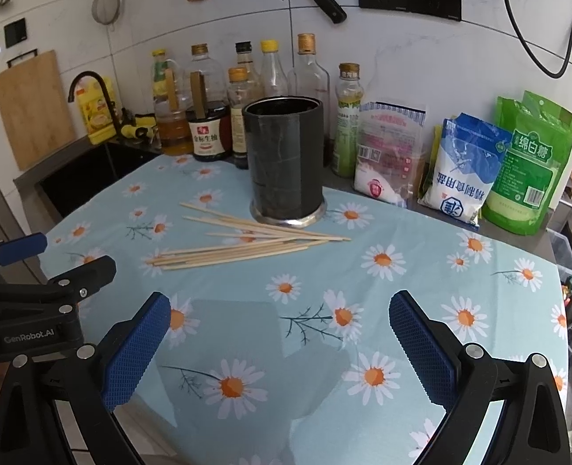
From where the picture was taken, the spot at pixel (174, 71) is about 49 cm away.
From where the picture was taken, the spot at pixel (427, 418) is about 18 cm away.
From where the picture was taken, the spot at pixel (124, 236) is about 39 cm away.
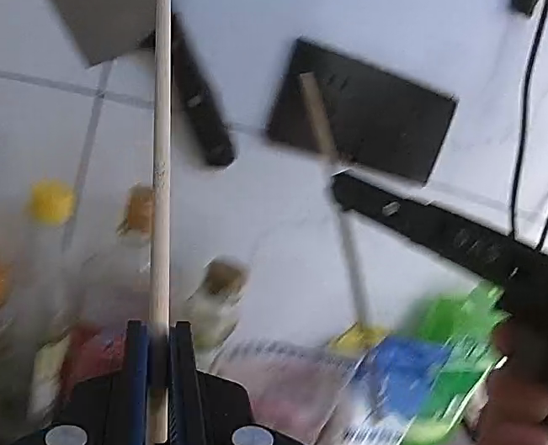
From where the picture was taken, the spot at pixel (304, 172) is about 45 cm away.
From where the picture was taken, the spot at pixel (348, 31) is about 41 cm away.
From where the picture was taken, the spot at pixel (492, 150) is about 51 cm away.
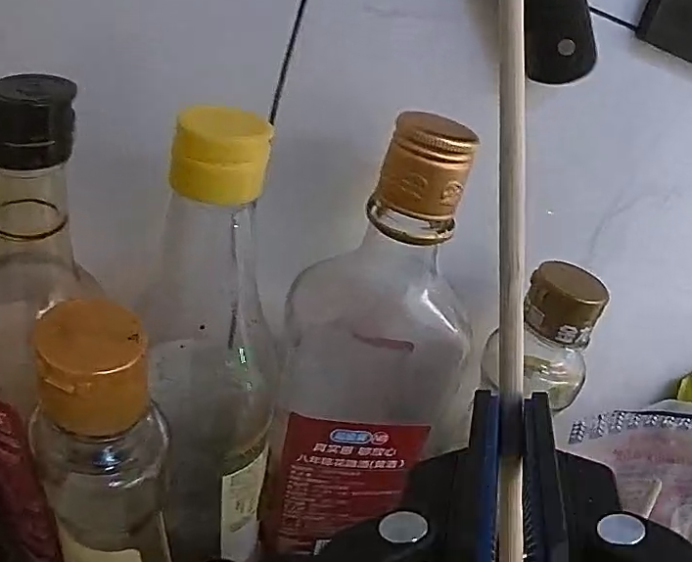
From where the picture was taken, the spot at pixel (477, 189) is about 26 cm away.
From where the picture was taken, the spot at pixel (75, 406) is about 15 cm away.
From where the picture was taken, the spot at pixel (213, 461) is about 22 cm away.
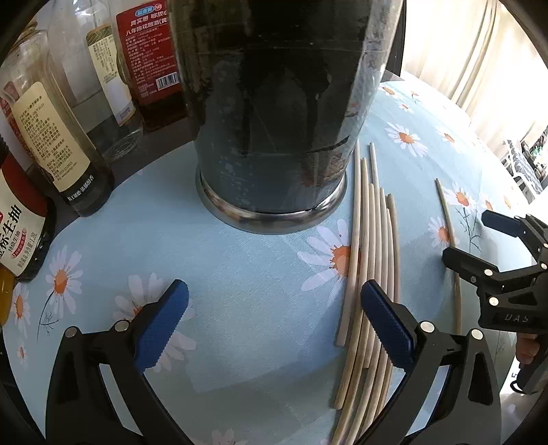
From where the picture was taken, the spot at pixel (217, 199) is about 13 cm away.
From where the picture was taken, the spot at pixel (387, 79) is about 33 cm away.
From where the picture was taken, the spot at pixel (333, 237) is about 14 cm away.
